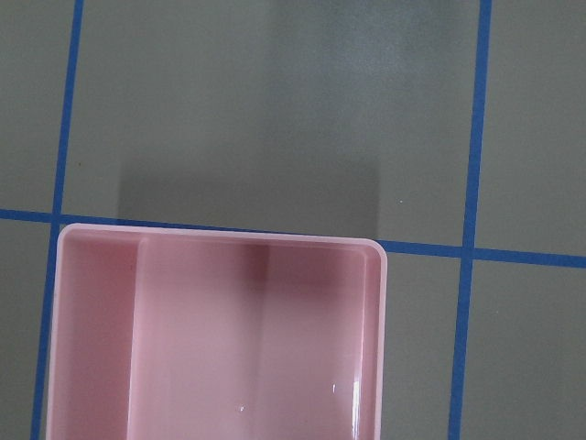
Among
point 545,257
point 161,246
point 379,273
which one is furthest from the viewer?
point 161,246

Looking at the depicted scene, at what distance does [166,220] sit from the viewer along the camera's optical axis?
418mm

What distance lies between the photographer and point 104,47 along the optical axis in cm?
43.4

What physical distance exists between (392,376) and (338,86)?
272mm

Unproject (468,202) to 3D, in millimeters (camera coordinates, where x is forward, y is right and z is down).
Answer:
(379, 156, -15)

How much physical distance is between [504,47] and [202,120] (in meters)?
0.287

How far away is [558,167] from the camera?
370 mm

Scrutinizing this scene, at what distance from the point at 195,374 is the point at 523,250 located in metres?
0.321

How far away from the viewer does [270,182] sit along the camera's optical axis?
0.405 m

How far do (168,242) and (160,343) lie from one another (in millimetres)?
98

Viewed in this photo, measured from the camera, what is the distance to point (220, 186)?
16.22 inches

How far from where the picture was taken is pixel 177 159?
0.419m

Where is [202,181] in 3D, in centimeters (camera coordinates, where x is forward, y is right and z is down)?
(41.5, -8.9, -3.7)

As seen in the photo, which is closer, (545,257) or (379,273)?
(379,273)

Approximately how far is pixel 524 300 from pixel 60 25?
20.80 inches

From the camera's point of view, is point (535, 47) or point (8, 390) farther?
point (8, 390)

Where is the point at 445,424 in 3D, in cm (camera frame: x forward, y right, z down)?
(37.6, 13.5, 18.3)

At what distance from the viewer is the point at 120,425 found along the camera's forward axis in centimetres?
40.5

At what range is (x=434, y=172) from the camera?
38.4cm

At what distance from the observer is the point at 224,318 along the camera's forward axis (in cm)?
40.4

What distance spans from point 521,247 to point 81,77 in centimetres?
45.8

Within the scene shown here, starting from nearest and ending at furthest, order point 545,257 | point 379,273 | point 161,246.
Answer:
point 379,273, point 545,257, point 161,246

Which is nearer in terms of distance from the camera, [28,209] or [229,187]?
[229,187]
